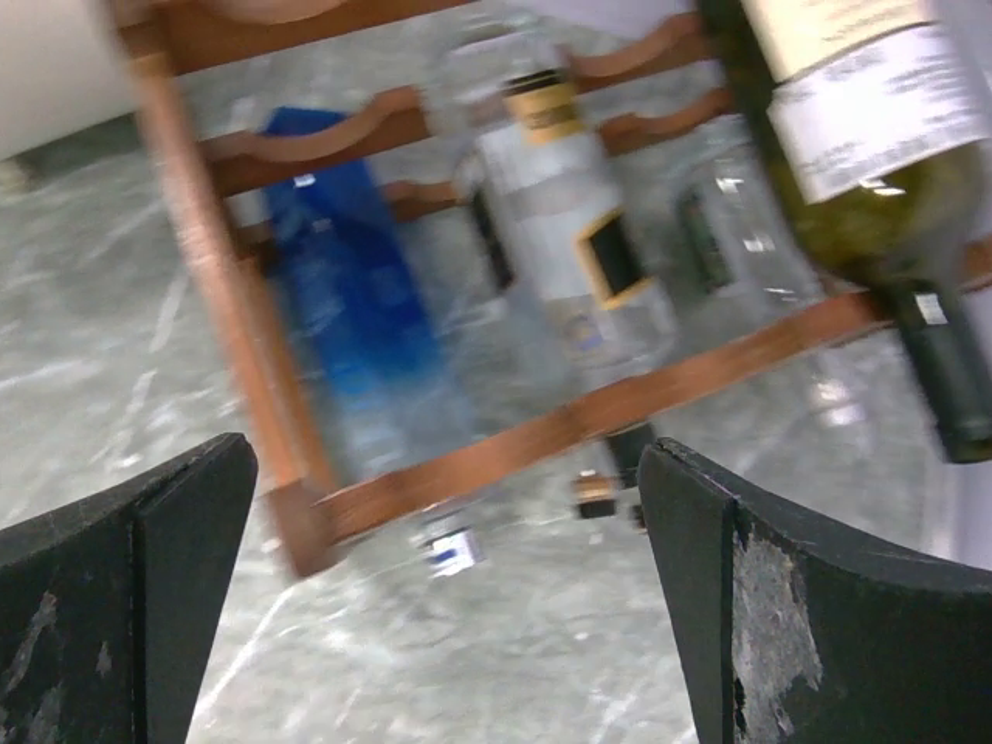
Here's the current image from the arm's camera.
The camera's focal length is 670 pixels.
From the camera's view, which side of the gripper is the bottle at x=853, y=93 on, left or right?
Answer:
right
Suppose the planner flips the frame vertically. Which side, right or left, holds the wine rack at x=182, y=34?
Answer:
left
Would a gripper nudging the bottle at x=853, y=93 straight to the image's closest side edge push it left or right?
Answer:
right
